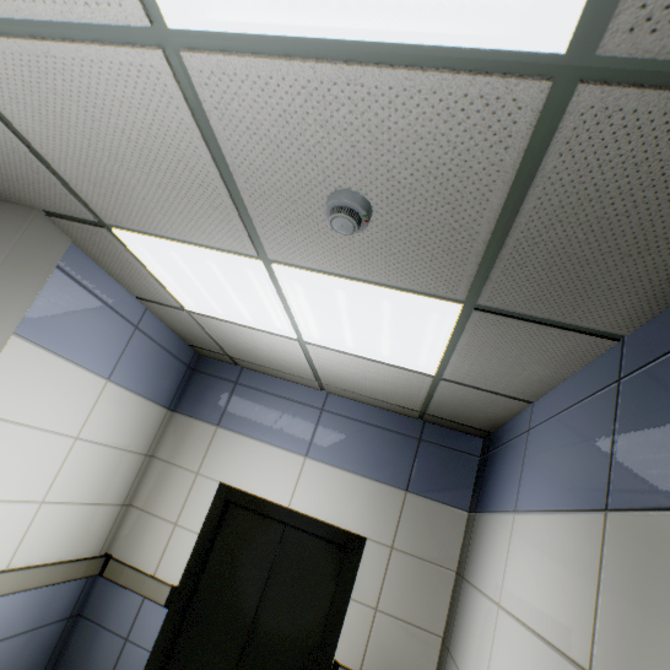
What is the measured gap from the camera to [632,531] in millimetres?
1208

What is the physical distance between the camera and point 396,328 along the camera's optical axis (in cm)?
219

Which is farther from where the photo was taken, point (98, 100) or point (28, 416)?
point (28, 416)

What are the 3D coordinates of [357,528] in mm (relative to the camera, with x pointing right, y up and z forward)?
(201, -1766, 3481)

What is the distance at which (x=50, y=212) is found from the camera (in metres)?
2.31

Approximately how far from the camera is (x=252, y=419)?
158 inches

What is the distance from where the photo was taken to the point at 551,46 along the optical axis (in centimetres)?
84

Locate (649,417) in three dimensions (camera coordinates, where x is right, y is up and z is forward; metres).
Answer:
(1.02, -0.27, 1.30)

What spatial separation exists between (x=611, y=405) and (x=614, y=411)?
39 millimetres

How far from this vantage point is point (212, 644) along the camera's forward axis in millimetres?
3283

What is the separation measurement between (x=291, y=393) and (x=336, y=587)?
182 centimetres

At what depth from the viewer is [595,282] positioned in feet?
4.59

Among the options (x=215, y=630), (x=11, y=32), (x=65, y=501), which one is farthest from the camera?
(x=215, y=630)

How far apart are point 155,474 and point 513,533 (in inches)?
130

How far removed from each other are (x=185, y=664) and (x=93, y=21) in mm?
4373

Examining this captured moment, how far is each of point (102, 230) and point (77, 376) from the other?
1224mm

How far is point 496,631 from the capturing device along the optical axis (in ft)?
6.63

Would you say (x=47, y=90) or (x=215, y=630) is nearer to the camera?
(x=47, y=90)

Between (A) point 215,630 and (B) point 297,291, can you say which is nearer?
(B) point 297,291

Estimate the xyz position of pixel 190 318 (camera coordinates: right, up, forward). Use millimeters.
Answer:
(-1213, 129, 3252)

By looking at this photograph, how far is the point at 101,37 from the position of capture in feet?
3.78

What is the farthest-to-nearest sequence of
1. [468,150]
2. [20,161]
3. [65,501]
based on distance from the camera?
[65,501]
[20,161]
[468,150]

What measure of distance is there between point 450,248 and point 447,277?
0.19m
